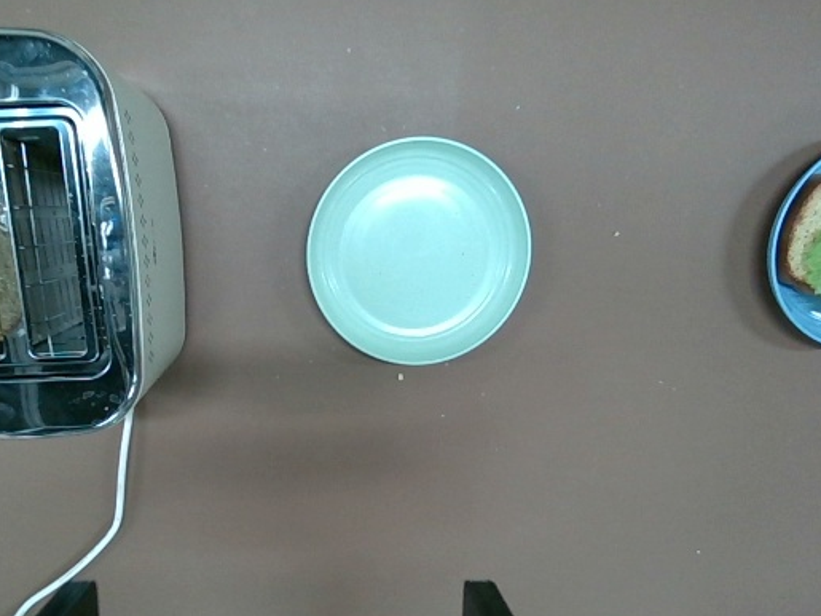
Which side of the image, right or left, is farther from the toaster?
(1) right
(2) left
=> (1) right
A puck slides from the toaster horizontally toward the left border of the image. Will it go over the image's central vertical line?
(1) no
(2) yes
=> (1) no
